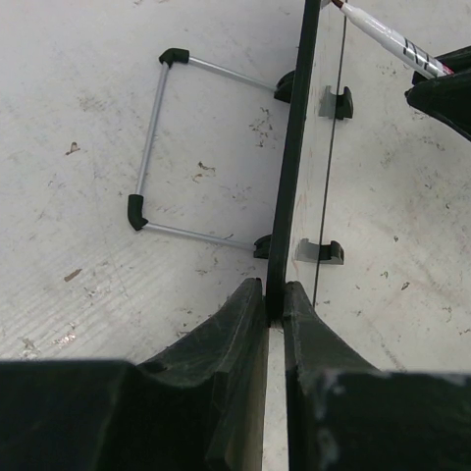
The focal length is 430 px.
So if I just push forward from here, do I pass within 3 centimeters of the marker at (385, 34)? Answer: No
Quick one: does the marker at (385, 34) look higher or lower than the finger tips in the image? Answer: Higher
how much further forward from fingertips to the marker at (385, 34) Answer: About 0.14 meters
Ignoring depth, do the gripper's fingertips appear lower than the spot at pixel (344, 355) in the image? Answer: No
